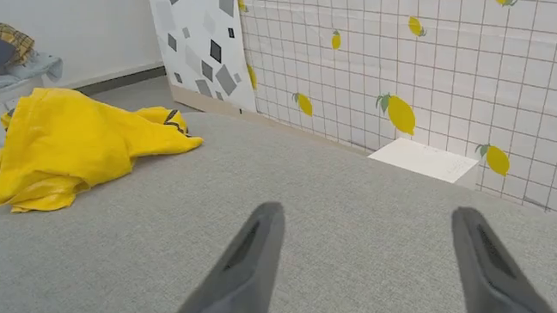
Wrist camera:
[request] From where this photo was taken, how far away is the spot at (358, 39)? In millimeters, please. Number only.
[reply] 1026
[request] What distance separates the spot at (131, 205) from the camera? In millimeters, please. Number only.
[reply] 443
[request] Find which of the spot at (389, 124) and the spot at (156, 62) lies farther from the camera.
[reply] spot at (156, 62)
[request] I'd like the distance from the camera to the spot at (59, 187). In millimeters, please. Number only.
[reply] 457
[request] Is the spot at (13, 259) further away from the camera than the spot at (510, 35)? Yes or no?
[reply] no
[request] The spot at (389, 124) to the spot at (510, 35), how far? In millimeters, please. Number only.
[reply] 363
[request] I need the actual distance from the spot at (156, 62) to the spot at (358, 39), not the on-screen one. In millimeters, please. Number only.
[reply] 1399
